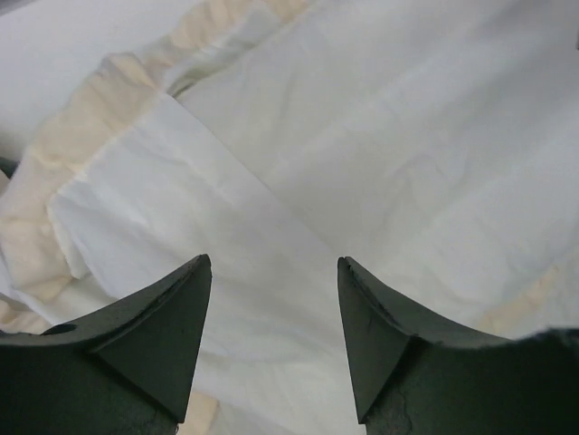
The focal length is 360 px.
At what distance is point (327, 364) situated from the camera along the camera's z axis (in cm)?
29.1

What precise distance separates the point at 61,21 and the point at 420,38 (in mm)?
345

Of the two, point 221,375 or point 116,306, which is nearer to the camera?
point 116,306

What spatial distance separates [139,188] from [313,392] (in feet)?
0.702

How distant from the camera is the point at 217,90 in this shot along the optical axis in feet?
0.945

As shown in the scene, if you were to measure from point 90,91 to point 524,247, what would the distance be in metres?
0.397

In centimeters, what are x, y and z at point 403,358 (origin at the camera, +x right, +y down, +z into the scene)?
(2.2, 2.5, 6.5)

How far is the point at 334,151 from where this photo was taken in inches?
11.81

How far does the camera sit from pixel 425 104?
30.8 cm

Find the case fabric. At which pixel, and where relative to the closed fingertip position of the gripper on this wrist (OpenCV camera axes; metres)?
(137, 208), offset (-0.110, -0.027, 0.122)

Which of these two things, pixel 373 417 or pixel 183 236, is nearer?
pixel 373 417

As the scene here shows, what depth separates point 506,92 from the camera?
1.015 feet

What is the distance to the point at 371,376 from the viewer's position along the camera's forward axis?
0.296 feet

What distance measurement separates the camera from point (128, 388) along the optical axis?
0.073m

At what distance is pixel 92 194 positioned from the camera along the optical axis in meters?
0.270

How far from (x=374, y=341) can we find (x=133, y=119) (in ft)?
0.849

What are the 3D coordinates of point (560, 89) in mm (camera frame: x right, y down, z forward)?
(243, -118, 314)

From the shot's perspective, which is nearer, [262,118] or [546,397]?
[546,397]
